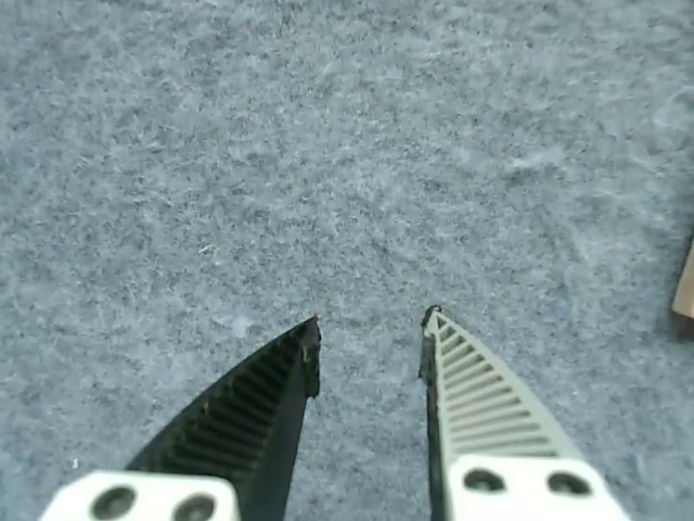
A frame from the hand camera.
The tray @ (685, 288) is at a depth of 13.8 cm.
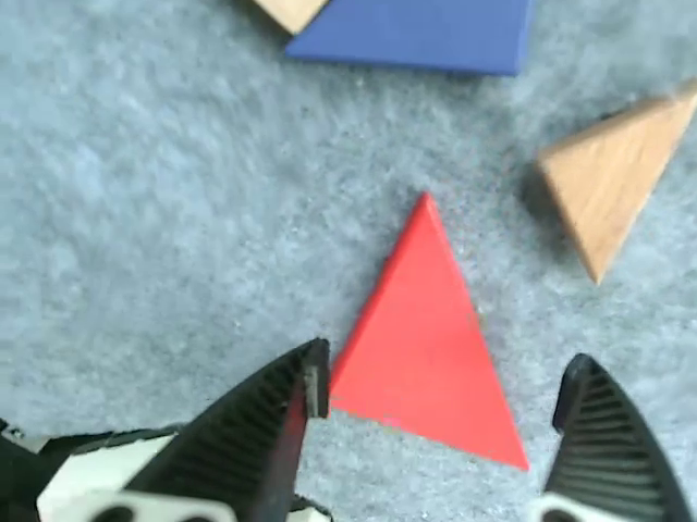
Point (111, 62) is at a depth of 10.8 cm.
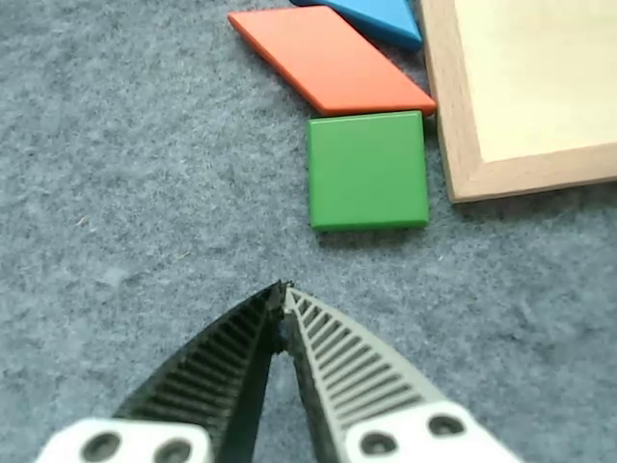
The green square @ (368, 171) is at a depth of 13.0 cm.
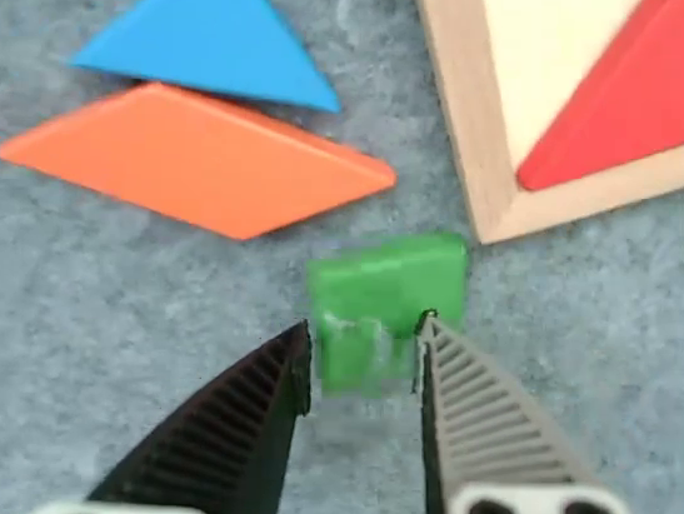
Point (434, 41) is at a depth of 9.6 cm.
